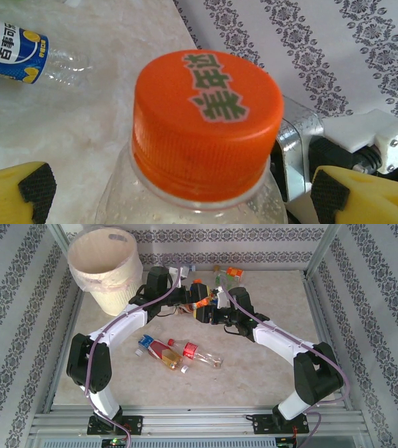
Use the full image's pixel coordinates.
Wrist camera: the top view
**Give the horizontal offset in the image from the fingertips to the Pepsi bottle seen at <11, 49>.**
Roughly 0.170 m left.

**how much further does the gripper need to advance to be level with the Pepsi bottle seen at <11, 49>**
Close to 0.175 m.

